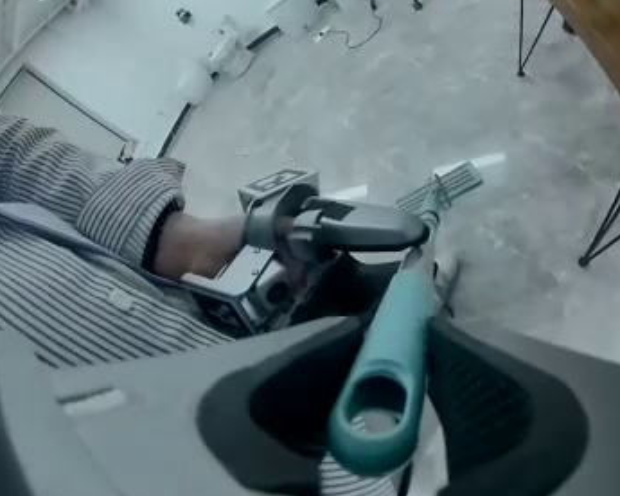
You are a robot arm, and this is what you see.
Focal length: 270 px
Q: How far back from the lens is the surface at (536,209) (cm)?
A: The depth of the surface at (536,209) is 67.5 centimeters.
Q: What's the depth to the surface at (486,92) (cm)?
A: From the lens, the surface at (486,92) is about 88.9 centimeters away.
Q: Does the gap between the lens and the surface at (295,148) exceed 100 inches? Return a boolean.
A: False
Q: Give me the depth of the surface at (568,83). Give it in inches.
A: The estimated depth of the surface at (568,83) from the camera is 24.4 inches.
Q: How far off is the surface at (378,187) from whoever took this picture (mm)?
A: From where the picture was taken, the surface at (378,187) is about 1164 millimeters away.
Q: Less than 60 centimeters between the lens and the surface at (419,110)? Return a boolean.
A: False
